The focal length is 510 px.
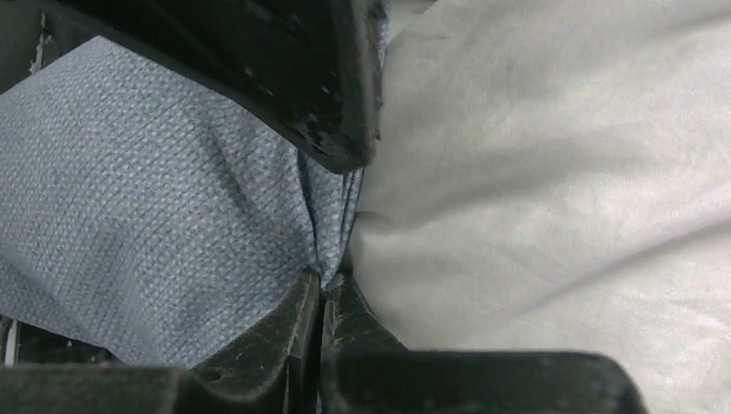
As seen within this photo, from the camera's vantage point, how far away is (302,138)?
0.105 meters

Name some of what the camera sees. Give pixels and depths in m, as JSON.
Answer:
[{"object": "pillowcase hem", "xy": [328, 222], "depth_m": 0.134}, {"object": "pillow", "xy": [605, 176], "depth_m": 0.106}]

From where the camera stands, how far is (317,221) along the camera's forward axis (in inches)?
5.31

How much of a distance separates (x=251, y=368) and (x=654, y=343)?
0.080 metres

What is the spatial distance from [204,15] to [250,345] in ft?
0.184

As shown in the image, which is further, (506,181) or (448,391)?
(506,181)

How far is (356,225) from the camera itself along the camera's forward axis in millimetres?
135

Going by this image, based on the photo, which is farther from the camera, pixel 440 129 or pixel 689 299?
pixel 440 129

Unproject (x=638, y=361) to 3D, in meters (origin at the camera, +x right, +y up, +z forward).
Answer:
(0.055, -0.031, 0.103)

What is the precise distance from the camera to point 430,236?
12.1 centimetres

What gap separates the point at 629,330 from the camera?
0.104 meters

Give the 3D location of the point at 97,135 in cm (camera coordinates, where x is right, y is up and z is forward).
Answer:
(-8.2, 2.2, 15.3)

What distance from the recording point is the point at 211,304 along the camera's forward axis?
0.471ft

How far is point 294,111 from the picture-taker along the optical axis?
0.098 metres

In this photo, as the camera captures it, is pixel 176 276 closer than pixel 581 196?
No

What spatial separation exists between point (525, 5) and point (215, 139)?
0.286 feet

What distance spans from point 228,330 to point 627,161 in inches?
4.35

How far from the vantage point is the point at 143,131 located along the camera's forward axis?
149mm
